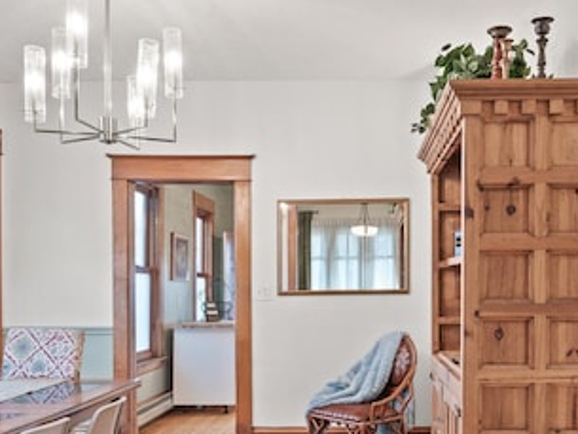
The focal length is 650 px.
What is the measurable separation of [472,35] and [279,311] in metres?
2.40

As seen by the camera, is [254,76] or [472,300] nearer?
[472,300]

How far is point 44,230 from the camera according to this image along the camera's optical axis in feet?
17.2

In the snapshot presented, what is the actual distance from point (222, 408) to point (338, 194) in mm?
2918

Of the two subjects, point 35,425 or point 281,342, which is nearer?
point 35,425

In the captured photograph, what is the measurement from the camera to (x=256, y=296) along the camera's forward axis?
16.5ft

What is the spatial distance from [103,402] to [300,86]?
291 cm

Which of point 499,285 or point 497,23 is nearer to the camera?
point 499,285

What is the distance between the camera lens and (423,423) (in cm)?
473

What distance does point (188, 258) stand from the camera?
7362mm

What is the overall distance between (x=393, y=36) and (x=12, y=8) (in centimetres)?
224

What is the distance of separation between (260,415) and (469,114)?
3.22 metres

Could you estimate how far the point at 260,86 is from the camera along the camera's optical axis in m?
5.19

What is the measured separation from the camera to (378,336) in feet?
16.1

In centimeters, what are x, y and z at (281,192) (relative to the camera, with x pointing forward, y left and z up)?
(508, 5, 18)

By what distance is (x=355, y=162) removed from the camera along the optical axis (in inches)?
199

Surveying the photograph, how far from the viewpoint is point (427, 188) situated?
16.2 feet

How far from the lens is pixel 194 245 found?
756 cm

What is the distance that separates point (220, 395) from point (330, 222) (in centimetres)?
251

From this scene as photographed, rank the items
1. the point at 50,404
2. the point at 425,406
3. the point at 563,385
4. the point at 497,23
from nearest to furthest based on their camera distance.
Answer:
the point at 563,385 < the point at 50,404 < the point at 497,23 < the point at 425,406

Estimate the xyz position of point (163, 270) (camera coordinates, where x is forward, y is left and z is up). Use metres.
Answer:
(6.56, 1.24, -0.55)

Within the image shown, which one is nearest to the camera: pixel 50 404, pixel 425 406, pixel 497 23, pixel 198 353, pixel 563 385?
pixel 563 385

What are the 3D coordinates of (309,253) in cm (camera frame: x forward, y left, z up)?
(501, -17, -29)
